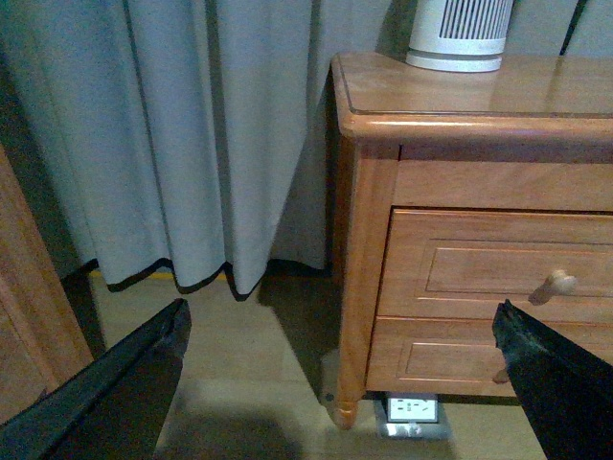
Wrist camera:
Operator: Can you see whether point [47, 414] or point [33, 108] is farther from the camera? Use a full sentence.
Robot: Of the two, point [47, 414] and point [33, 108], the farther is point [33, 108].
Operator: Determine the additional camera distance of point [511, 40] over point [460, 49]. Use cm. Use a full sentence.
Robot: The front-to-back separation from point [460, 49] back to point [511, 40] is 12.3 cm.
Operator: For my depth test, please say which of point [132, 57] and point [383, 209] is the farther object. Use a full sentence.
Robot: Measured from the camera, the farther of point [132, 57] and point [383, 209] is point [132, 57].
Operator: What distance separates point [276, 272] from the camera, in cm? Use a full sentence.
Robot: Looking through the camera, point [276, 272] is about 93.9 cm away.
